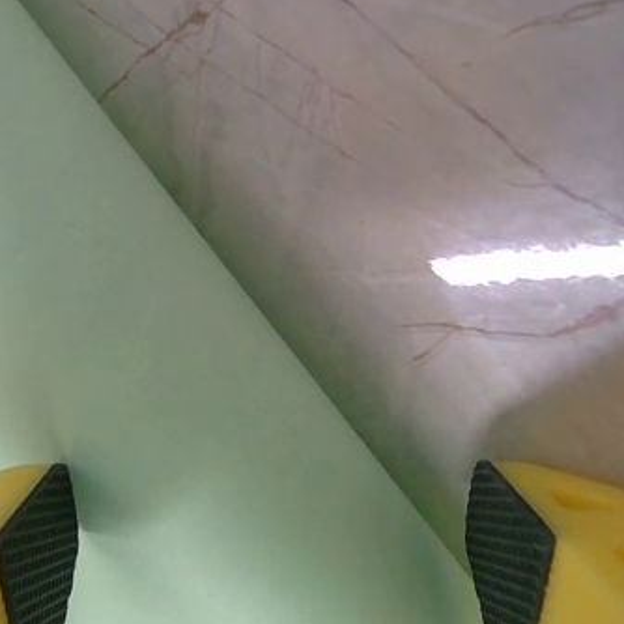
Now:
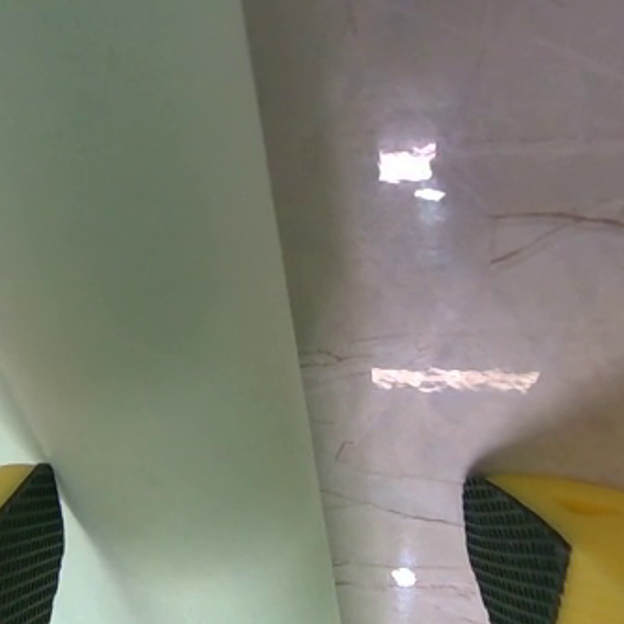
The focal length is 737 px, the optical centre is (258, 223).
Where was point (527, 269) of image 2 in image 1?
[439, 365]
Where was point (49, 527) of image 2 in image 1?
on the gripper
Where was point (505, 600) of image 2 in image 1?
on the gripper
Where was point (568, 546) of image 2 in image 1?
on the gripper
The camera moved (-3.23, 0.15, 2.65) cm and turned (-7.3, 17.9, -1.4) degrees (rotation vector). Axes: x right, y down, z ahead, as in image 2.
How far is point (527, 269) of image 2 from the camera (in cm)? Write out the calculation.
Same point in image 1: (439, 365)
Lens distortion: small
Without the rotation = (439, 365) rotated by (7.3, -17.9, 1.4) degrees = (202, 268)
Disparity in x = 202 - 527 = -325 px
Pixels from centre = 202 - 258 = -56 px
Depth = (focal length * move right - pixels from centre * move ahead) / disparity = (737 * (-3.23) - (-56) * 2.65) / (-325) = (-2380.51 - (-148.4)) / (-325) = -2232.11 / (-325) = 6.9 cm
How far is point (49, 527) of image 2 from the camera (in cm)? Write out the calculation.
Same point in image 1: it moves with the camera, so can't triangulate
Depth ~ 8.9 cm
